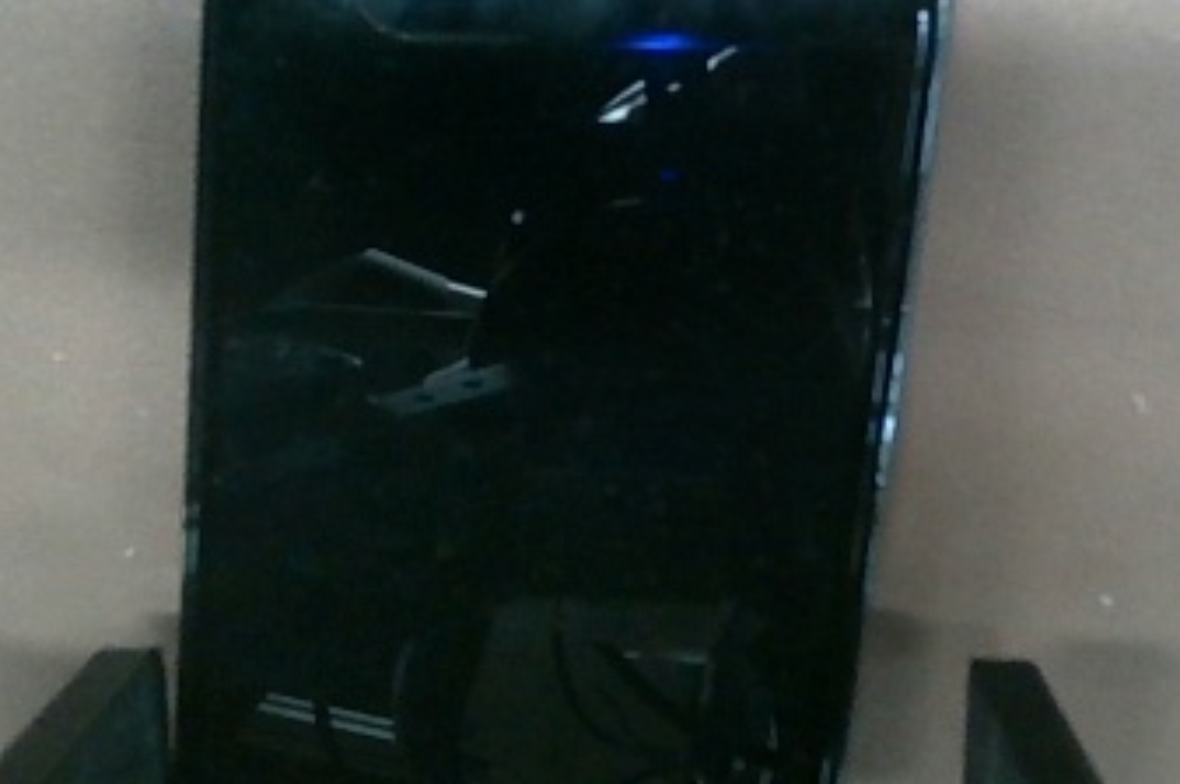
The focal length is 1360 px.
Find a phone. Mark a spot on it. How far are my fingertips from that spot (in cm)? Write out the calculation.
Where the fingertips would meet: pixel (581, 691), depth ≈ 16.4 cm
Phone: pixel (558, 201), depth ≈ 13.1 cm
Forward = object depth - fingertip depth = 13.1 - 16.4 = -3.3 cm
Right of the fingertips ≈ 0.0 cm
Down from the fingertips ≈ -5.9 cm
Total distance = √(forward² + right² + down²) = √((-3.3)² + 0.0² + (-5.9)²) = 6.8 cm
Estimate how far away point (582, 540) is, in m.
0.138
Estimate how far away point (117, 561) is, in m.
0.151
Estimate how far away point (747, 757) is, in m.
0.142
